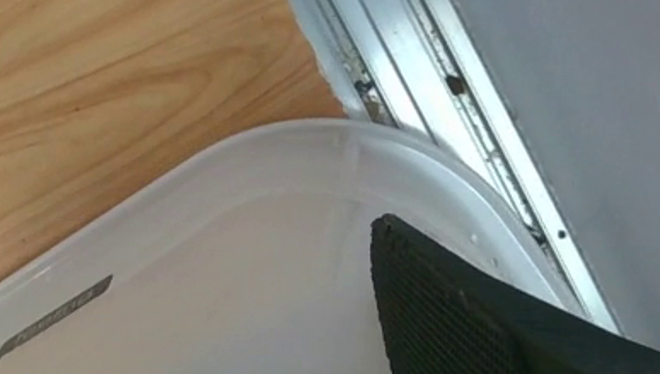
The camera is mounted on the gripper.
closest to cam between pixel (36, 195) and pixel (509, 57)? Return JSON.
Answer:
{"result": "pixel (36, 195)"}
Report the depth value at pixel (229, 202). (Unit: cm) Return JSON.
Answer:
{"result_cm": 28.2}
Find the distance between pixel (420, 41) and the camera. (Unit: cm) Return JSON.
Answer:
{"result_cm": 32.4}
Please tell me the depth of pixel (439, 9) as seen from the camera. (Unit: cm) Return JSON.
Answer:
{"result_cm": 32.7}
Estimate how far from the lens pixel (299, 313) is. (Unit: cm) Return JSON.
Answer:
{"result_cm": 29.3}
